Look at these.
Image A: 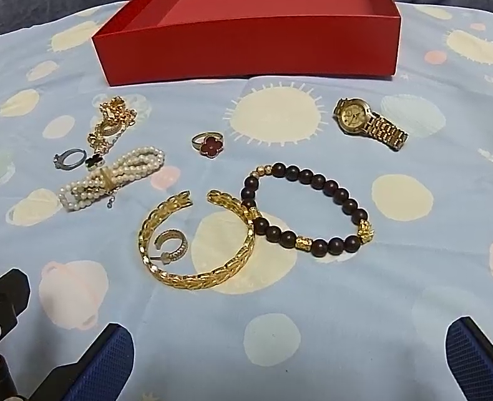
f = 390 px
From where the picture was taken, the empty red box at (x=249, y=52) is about 27.0 centimetres away.
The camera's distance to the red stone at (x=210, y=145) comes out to 23.9 centimetres.
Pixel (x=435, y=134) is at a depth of 22.6 centimetres.
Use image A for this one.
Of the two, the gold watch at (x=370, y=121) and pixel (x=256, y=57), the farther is pixel (x=256, y=57).
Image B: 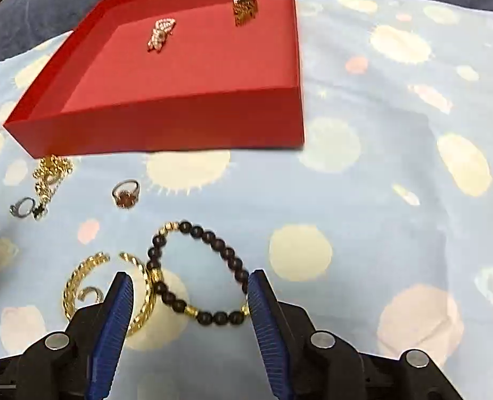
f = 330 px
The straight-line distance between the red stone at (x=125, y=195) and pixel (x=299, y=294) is 13.1 centimetres.
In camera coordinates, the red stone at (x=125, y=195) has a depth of 21.3 centimetres.
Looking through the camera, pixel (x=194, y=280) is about 17.5 centimetres away.
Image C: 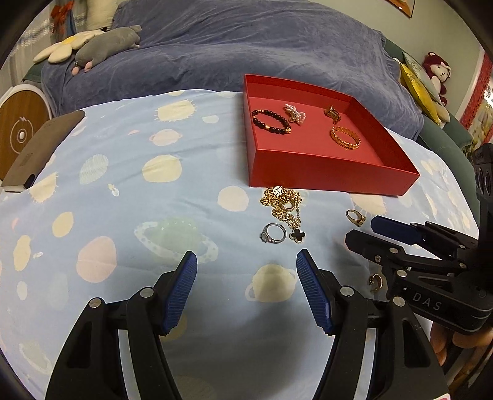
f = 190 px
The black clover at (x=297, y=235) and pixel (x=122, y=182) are 18.7 centimetres apart.
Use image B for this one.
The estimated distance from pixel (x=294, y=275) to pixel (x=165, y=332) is 7.4 centimetres.
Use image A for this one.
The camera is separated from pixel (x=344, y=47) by 25.4 centimetres.
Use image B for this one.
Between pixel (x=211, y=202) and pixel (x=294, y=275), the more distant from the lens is pixel (x=211, y=202).
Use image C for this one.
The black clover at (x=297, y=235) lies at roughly 16.7 centimetres from the camera.
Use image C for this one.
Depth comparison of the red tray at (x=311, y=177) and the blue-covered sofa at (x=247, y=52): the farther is the blue-covered sofa.
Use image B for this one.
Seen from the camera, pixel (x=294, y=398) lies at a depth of 6.7 centimetres.
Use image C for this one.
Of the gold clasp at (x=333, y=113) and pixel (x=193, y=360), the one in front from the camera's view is pixel (x=193, y=360).
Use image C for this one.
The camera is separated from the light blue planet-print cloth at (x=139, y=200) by 16.4 centimetres.
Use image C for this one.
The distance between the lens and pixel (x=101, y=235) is 13.6 centimetres.
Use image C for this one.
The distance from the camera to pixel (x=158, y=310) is 6.6 centimetres.
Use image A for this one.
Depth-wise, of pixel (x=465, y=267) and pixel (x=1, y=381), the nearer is pixel (x=1, y=381).
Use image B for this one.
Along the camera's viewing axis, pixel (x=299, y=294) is 16.3 centimetres out.
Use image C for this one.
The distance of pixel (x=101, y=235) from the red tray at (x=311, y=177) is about 21.2 centimetres.
